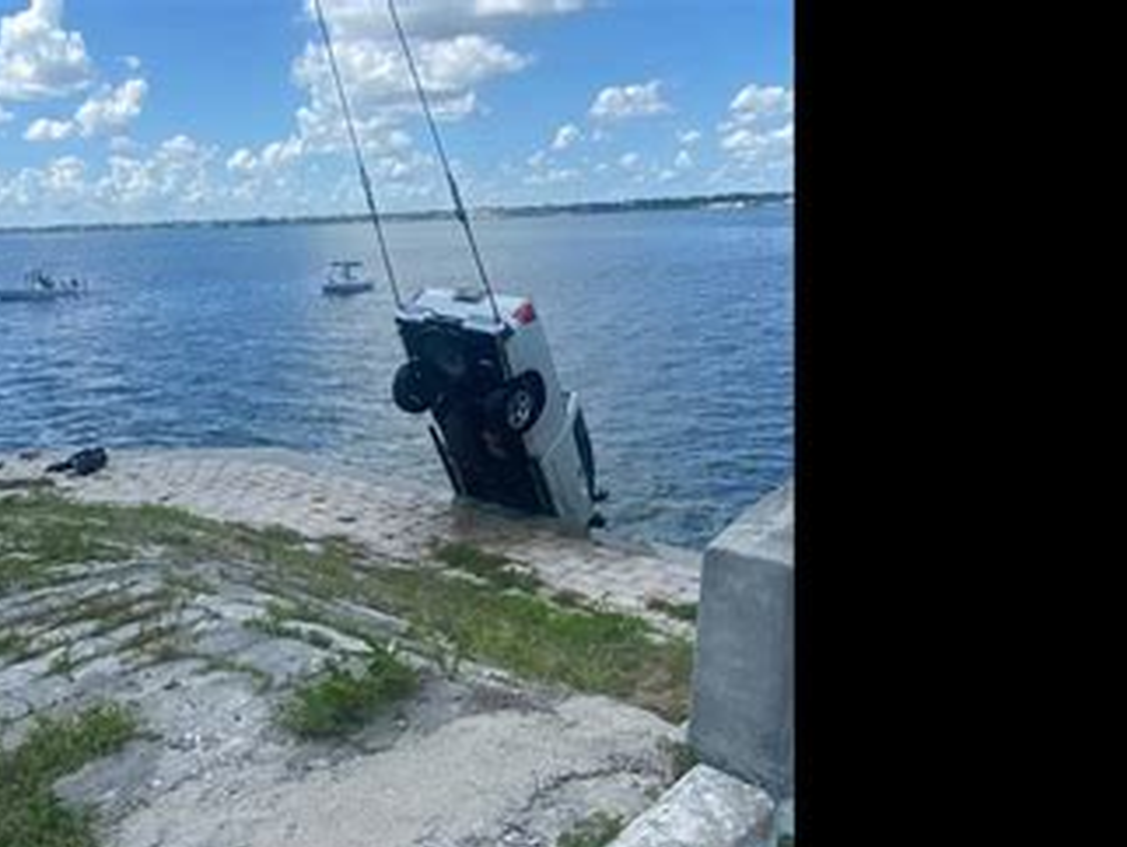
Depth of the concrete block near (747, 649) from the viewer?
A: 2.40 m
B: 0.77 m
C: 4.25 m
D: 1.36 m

C

